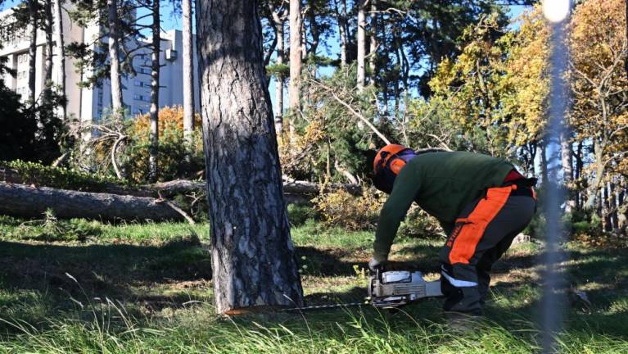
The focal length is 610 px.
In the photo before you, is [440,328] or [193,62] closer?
[440,328]

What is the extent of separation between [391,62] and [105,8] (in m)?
16.9

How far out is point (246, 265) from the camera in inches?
181

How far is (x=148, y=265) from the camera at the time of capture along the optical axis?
8.77 meters

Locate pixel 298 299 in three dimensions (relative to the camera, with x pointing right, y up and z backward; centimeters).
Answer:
(-12, -96, -475)

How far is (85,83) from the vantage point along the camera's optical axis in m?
26.2

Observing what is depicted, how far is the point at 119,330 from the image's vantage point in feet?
12.4

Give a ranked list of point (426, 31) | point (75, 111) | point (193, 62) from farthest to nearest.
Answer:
point (75, 111) → point (426, 31) → point (193, 62)

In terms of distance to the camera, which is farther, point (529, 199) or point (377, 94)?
point (377, 94)

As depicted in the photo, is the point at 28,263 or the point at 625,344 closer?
the point at 625,344

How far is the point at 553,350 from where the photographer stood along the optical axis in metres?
2.77

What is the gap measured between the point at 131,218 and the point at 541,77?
36.9 ft

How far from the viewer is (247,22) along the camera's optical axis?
489cm

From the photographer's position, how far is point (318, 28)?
35344mm

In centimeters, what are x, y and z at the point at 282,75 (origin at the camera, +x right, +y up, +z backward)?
(-134, 423, -2534)

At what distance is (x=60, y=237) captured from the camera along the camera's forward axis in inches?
420

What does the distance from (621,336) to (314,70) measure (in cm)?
1216

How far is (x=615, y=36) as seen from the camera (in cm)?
1514

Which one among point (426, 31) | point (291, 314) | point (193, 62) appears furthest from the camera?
point (426, 31)

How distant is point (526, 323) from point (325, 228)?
33.5 feet

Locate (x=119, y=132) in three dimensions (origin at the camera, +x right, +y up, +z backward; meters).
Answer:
(-5.12, 1.17, -15.91)

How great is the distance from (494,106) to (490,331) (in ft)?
65.3

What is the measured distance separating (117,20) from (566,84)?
79.4 ft
